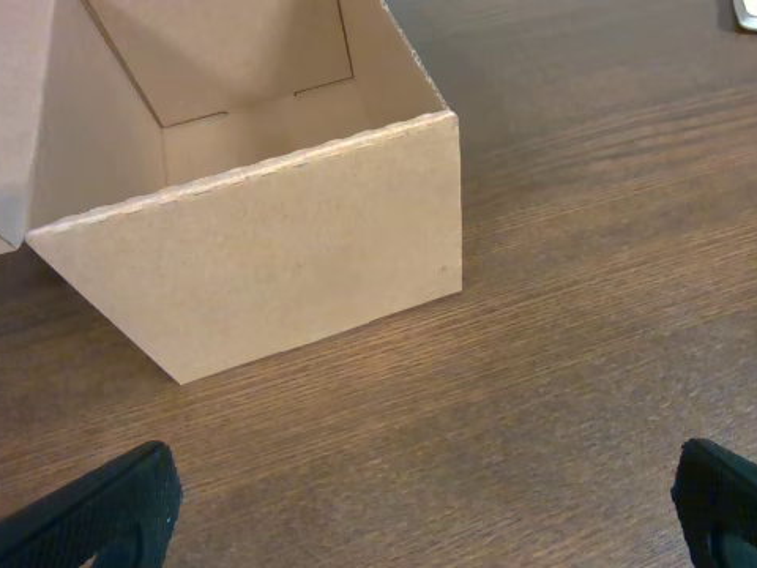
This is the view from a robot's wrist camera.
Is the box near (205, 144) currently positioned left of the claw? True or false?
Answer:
true
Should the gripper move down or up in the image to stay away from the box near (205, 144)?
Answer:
down
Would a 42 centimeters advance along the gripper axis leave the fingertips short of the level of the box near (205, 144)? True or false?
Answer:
false
